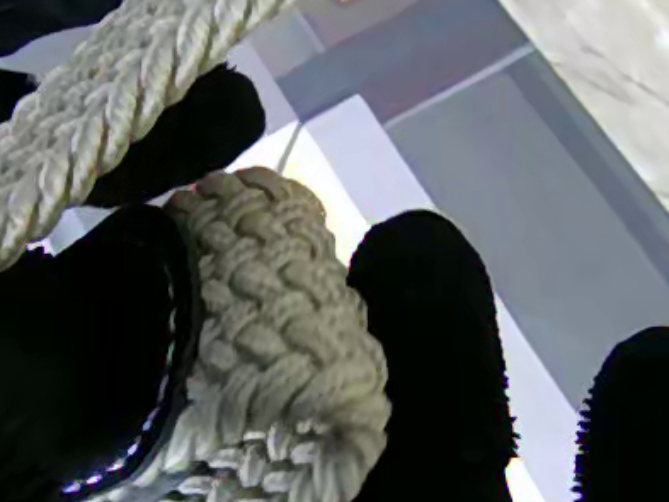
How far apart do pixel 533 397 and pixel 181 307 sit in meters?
0.346

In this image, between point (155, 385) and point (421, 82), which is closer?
point (155, 385)

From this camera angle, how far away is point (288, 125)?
48.5 cm

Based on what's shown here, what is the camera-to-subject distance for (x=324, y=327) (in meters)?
0.098

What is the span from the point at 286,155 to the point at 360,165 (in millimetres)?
37

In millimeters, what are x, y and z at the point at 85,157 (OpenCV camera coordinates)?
(-25, -9, 92)

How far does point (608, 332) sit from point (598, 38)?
12.6 cm

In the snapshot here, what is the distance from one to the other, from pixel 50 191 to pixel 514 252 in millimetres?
376

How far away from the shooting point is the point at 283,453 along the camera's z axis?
3.70 inches

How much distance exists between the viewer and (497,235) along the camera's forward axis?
45.5 centimetres

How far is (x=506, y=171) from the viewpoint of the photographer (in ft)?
1.536

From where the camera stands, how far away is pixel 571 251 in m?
0.449

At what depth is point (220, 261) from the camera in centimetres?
10.0

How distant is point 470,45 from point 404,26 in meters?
0.036

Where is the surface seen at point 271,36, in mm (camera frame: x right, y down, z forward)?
(-36, -112, 508)

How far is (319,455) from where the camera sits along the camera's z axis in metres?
0.095

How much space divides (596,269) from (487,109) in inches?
3.83

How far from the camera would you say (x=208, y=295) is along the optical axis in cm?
9.8

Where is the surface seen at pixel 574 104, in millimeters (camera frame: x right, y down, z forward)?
(113, -68, 477)
